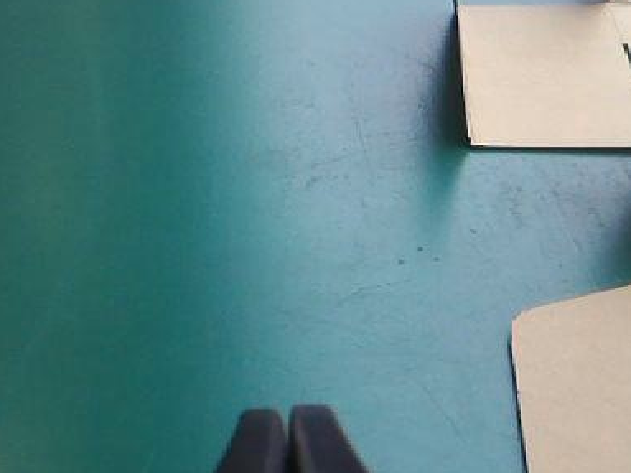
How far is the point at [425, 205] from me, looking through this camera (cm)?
Its depth is about 42.1 centimetres.
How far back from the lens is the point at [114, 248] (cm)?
The point at [114, 248] sits about 40.2 centimetres away.
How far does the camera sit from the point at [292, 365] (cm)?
Approximately 34.1 centimetres.
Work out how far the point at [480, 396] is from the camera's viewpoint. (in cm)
I'd say 32.6 centimetres.
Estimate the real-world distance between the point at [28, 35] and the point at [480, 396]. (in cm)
About 42.3 centimetres apart.
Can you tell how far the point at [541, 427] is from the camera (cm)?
Close to 31.4 centimetres.
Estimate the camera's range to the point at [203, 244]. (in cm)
40.2 centimetres.
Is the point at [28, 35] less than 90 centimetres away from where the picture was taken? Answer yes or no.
Yes.
